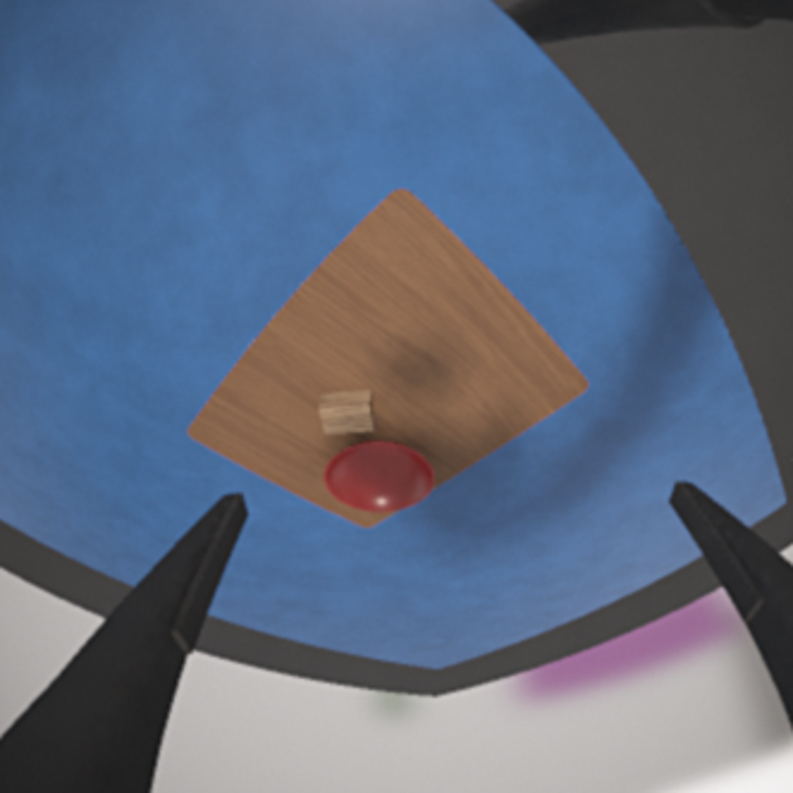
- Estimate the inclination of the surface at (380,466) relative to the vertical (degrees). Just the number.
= 90
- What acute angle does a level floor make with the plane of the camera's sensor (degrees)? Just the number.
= 41
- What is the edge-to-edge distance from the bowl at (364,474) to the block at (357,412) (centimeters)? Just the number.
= 1.1
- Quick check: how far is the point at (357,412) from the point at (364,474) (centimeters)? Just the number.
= 10.6
